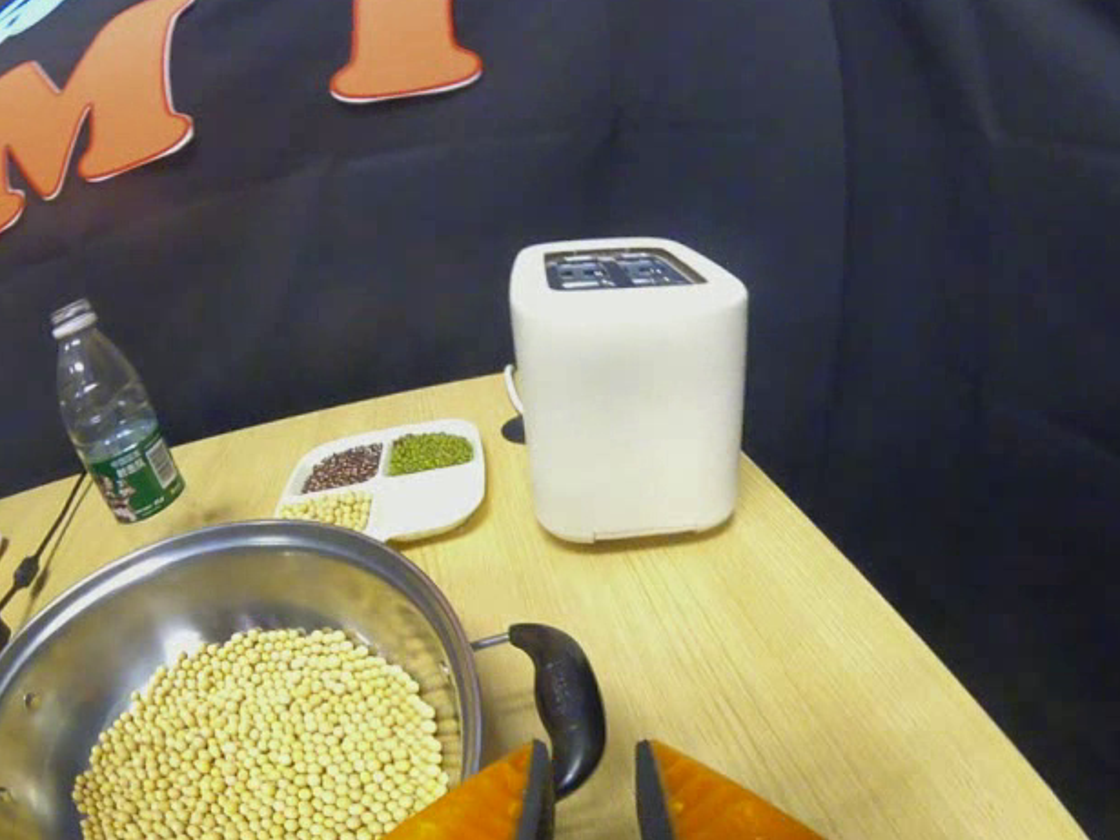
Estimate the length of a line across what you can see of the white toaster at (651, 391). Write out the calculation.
Actual span ~ 10.8 cm
Edge pixels: (512, 391), (745, 391)
Span in the image = 745 - 512 = 233 px
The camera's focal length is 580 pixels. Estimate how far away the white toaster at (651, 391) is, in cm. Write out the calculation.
Distance = focal length * actual span / span in the image = 580 * 10.8 / 233 = 26.9 cm
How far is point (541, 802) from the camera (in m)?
0.11
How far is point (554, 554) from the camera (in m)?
0.31
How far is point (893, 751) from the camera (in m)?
0.18
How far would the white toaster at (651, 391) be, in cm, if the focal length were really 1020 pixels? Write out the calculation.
Distance = focal length * actual span / span in the image = 1020 * 10.8 / 233 = 47.3 cm
